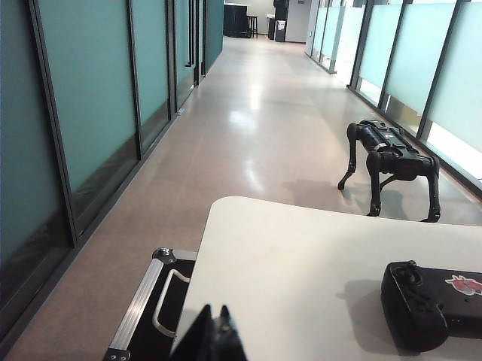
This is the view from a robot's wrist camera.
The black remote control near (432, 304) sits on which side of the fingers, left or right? right
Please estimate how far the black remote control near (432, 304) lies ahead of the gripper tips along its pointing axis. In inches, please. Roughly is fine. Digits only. 8
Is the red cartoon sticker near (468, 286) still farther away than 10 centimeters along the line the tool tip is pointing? Yes
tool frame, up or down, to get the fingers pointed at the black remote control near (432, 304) down
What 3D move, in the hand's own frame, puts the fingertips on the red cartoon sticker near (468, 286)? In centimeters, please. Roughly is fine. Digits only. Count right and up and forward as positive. [+27, -23, +24]
